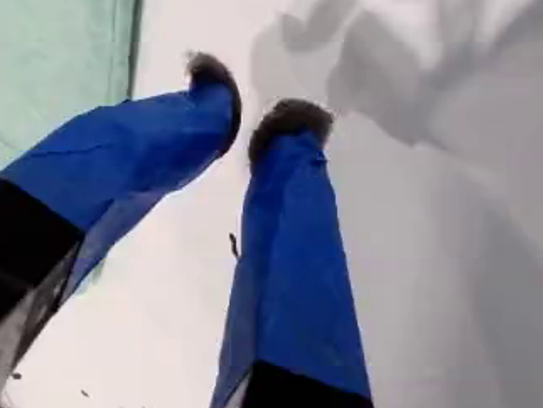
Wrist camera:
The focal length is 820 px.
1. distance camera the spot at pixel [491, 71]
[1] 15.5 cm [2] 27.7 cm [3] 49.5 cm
[1]
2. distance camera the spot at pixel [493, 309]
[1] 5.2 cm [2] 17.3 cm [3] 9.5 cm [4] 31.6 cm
[2]
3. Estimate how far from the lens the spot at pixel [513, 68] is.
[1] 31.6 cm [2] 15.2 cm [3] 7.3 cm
[2]
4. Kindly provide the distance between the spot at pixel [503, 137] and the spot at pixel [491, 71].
1.3 cm
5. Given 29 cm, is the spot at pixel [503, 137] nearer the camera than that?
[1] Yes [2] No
[1]
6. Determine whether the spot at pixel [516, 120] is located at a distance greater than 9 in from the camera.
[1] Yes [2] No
[2]
